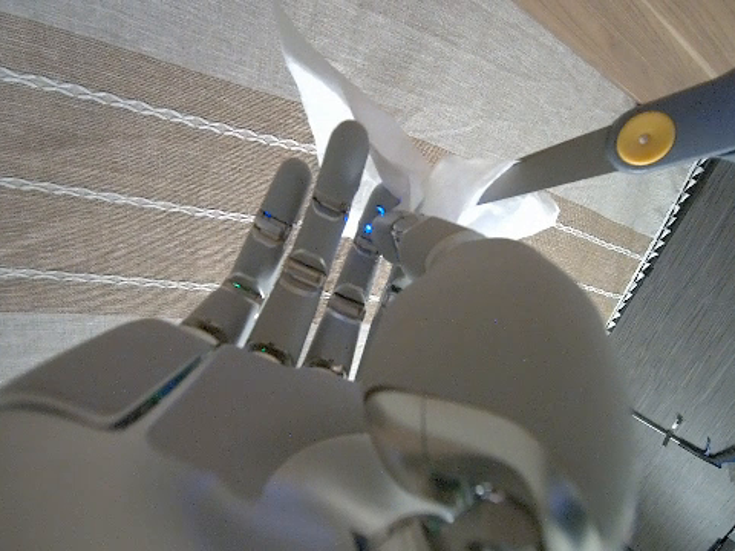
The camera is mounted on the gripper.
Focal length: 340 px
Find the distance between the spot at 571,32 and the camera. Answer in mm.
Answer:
It's about 543 millimeters away.
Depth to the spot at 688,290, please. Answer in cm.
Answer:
Close to 112.6 centimeters.
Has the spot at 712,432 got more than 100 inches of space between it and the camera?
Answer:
No
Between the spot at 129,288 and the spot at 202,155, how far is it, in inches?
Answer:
6.9 inches
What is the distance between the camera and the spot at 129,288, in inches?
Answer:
It's 16.6 inches away.
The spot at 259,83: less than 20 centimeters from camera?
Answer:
No
